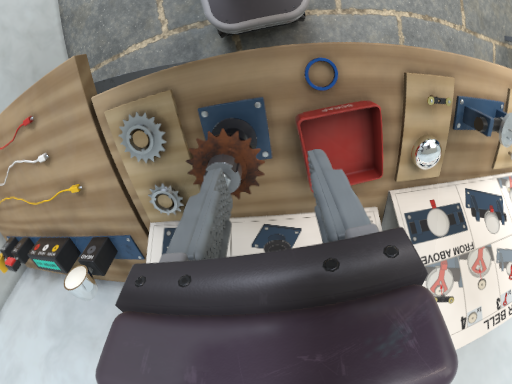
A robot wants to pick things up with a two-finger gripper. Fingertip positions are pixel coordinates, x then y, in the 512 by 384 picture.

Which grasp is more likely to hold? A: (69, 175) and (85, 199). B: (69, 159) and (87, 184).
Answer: A

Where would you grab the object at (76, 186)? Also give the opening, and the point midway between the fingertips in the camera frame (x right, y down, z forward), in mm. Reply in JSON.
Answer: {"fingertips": [[65, 180], [73, 196]], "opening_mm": 42, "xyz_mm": [-388, -7, 375]}

